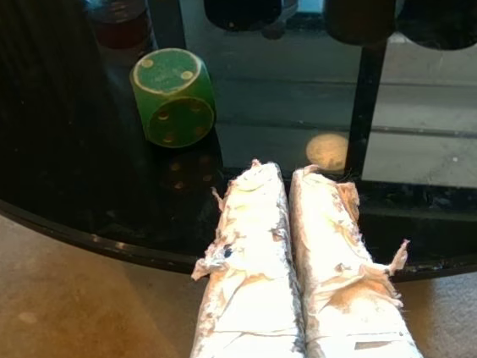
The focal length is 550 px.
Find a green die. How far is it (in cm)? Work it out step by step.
Position in the image: (171, 80)
Edge pixels: (163, 49), (186, 145)
Size in the image = √((186 - 163)² + (145 - 49)²) = 99 px
Physical size ≈ 6.8 cm
Distance = focal length × physical size / size in the image = 550 × 6.8 / 99 = 37.8 cm
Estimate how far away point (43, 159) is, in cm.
39.4
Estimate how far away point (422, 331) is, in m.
0.766
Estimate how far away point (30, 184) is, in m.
0.380
